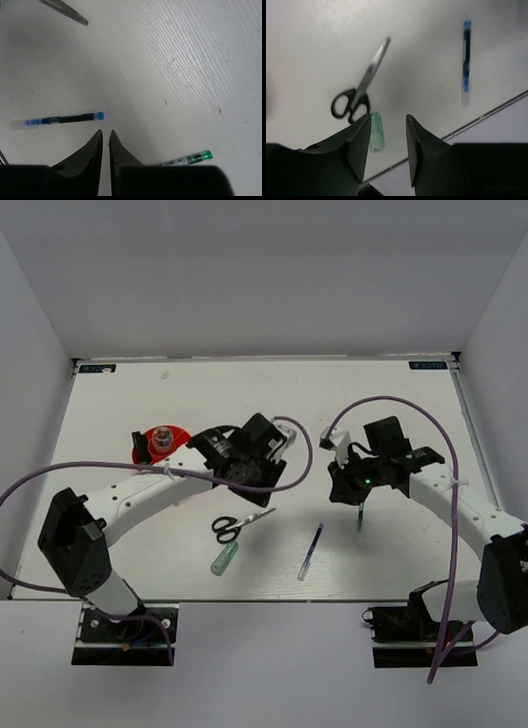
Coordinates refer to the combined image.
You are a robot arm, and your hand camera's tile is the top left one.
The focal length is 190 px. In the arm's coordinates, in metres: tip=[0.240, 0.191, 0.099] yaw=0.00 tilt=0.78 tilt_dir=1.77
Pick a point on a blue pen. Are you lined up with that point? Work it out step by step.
Blue pen: at (55, 121)
Where the gripper would land if lowered straight down: (122, 118)
Gap right in the picture: about -0.092 m
Gap up in the picture: about -0.007 m
Picture right, in the arm's axes = (cos(yaw), sin(yaw)) = (cos(0.00), sin(0.00)) = (1.000, 0.000)
Picture up, in the arm's axes = (-sin(yaw), cos(yaw)) = (0.000, 1.000)
Move = gap right * picture right + gap up * picture up = -0.092 * (1.000, 0.000) + (-0.007) * (0.000, 1.000) = (-0.092, -0.007) m
New position = tip + move = (0.240, 0.191) + (-0.092, -0.007) = (0.148, 0.184) m
Distance to move = sqrt((-0.092)^2 + (-0.007)^2) = 0.092 m
Lined up (within 0.02 m)? 0.092 >= 0.02, so no
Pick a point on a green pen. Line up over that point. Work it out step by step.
Green pen: at (189, 160)
Where the gripper would land if lowered straight down: (122, 118)
Gap right in the picture: about 0.082 m
Gap up in the picture: about -0.047 m
Picture right, in the arm's axes = (cos(yaw), sin(yaw)) = (cos(0.00), sin(0.00)) = (1.000, 0.000)
Picture up, in the arm's axes = (-sin(yaw), cos(yaw)) = (0.000, 1.000)
Move = gap right * picture right + gap up * picture up = 0.082 * (1.000, 0.000) + (-0.047) * (0.000, 1.000) = (0.082, -0.047) m
New position = tip + move = (0.240, 0.191) + (0.082, -0.047) = (0.322, 0.144) m
Distance to move = sqrt(0.082^2 + (-0.047)^2) = 0.095 m
Lined up to begin with (within 0.02 m)? 0.095 >= 0.02, so no
